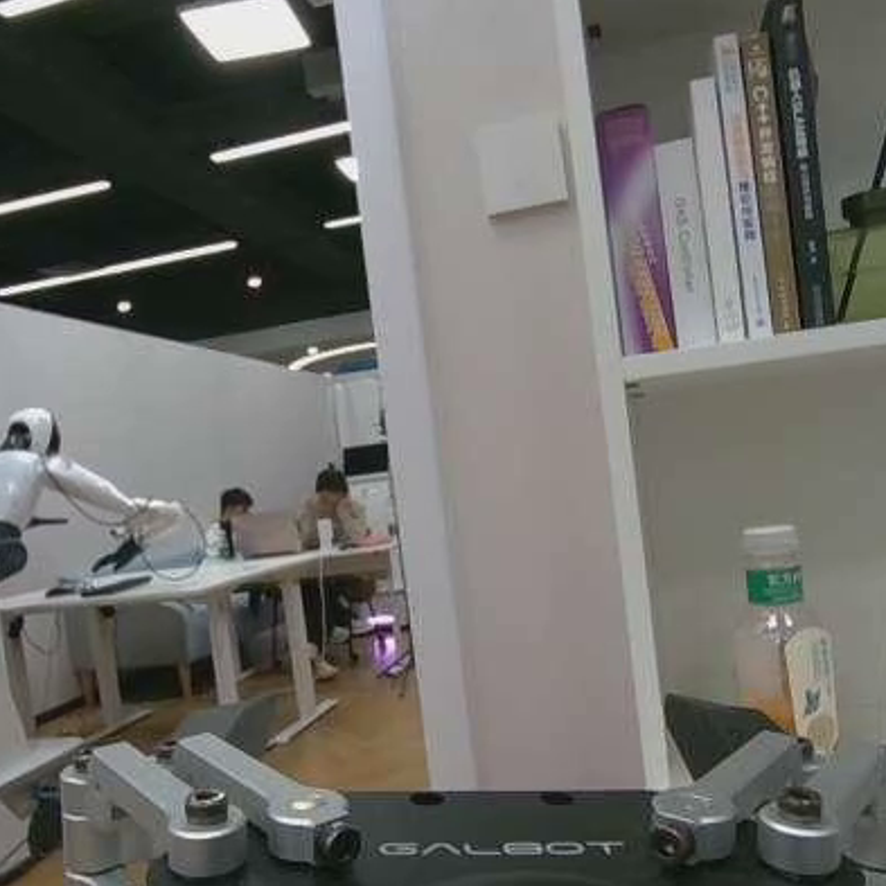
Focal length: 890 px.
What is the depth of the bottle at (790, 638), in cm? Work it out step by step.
True size ≈ 6.8 cm
Opposite edges: (734, 643), (829, 636)
Size in pixels = √((829 - 734)² + (643 - 636)²) = 95 px
Depth = focal length × true size / size in pixels = 890 × 6.8 / 95 = 63.7 cm
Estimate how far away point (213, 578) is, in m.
3.434
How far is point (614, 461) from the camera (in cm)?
67.3
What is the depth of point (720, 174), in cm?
69.1
